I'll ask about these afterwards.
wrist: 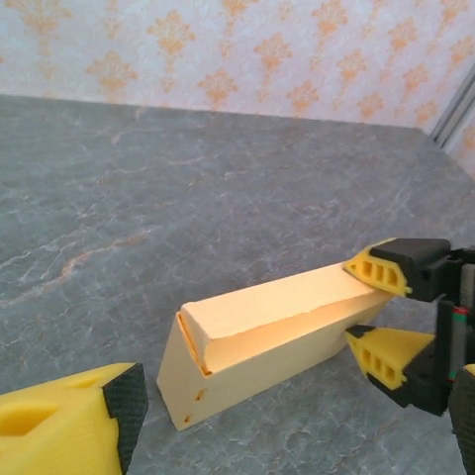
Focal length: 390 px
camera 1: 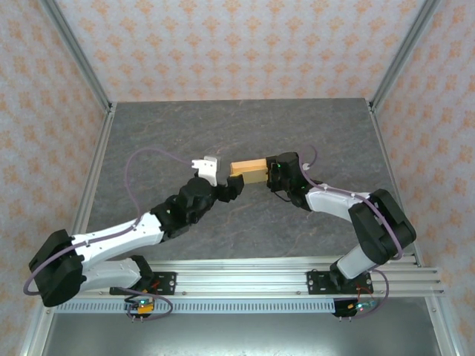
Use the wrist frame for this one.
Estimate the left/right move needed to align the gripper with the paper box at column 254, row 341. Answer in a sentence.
It's 2.7 cm to the left.
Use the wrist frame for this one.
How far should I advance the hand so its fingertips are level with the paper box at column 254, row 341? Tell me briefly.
About 10.2 cm.
